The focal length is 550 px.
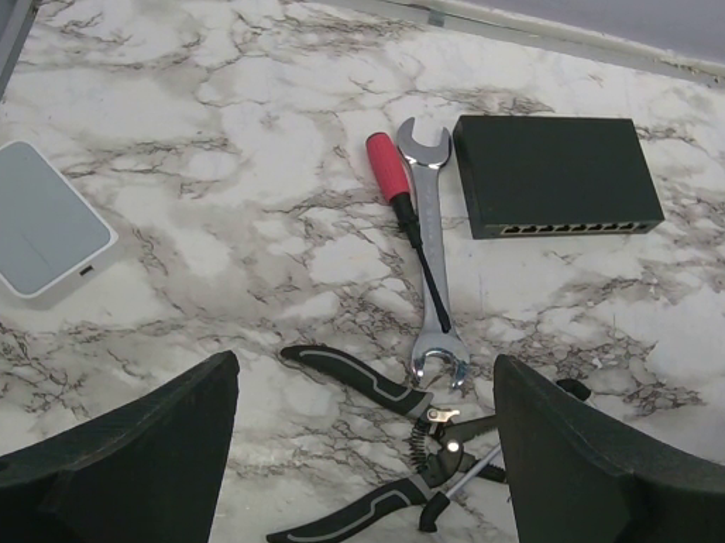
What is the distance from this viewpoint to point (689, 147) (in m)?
0.504

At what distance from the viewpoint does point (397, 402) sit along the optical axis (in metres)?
0.363

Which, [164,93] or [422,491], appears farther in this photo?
[164,93]

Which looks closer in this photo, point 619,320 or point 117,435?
point 117,435

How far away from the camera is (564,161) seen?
17.50 inches

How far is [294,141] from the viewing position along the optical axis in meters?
0.442

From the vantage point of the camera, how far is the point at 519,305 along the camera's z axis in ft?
1.355

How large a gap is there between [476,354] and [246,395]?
16.2 cm

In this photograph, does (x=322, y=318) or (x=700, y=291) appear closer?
(x=322, y=318)

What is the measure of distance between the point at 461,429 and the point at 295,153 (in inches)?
9.54

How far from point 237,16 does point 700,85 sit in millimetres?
449

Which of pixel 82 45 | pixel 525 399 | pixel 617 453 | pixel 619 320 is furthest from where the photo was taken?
pixel 82 45

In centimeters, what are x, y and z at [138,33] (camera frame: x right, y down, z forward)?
(-18.1, -19.3, 46.3)

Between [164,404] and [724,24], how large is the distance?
642 millimetres

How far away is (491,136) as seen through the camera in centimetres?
44.5

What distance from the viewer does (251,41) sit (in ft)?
1.564

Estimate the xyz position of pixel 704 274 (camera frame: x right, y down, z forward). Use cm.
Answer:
(28.9, 0.2, 45.0)

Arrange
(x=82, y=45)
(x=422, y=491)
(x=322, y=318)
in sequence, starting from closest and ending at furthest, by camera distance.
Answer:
(x=422, y=491) → (x=322, y=318) → (x=82, y=45)

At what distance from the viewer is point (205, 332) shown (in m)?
0.372

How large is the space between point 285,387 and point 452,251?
0.161m

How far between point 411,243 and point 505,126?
0.131 meters

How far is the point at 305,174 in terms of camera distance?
0.432 m

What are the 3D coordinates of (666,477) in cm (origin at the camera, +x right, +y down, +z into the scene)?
(3.8, 2.6, 6.6)
